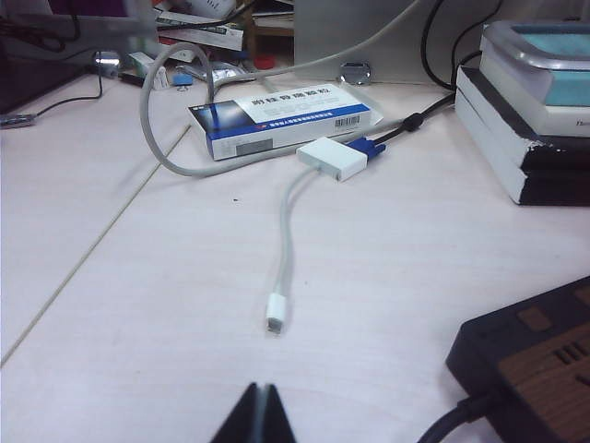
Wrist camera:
Which is further off, the spot at column 516, row 228 or the blue-and-white box near column 285, row 118? Tell me briefly.
Answer: It's the blue-and-white box near column 285, row 118.
Tell me how far into the scene the spot at column 182, row 197 sits, measured from the camera. Tell me briefly.
Answer: Its depth is about 14 inches.
Work out how far the spot at column 206, row 138 is from the camera's viewpoint. Tell me briefly.
Answer: About 16 inches.
Depth of the spot at column 121, row 161 from the viewer? Tell me briefly.
Answer: It's 16 inches away.
What's the depth to the spot at column 104, row 38? Tell me briefly.
Answer: It's roughly 24 inches from the lens.
